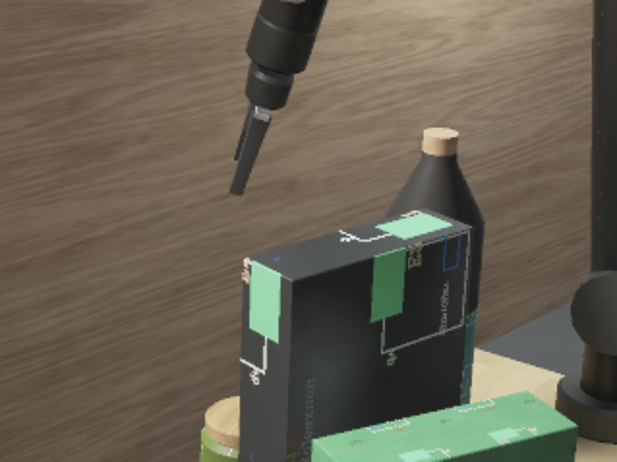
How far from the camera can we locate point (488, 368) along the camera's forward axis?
1.577 metres

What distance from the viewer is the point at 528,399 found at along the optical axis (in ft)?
3.388

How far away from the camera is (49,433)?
1.579m

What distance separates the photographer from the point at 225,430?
123.0cm

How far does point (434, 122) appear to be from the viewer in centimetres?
193.3
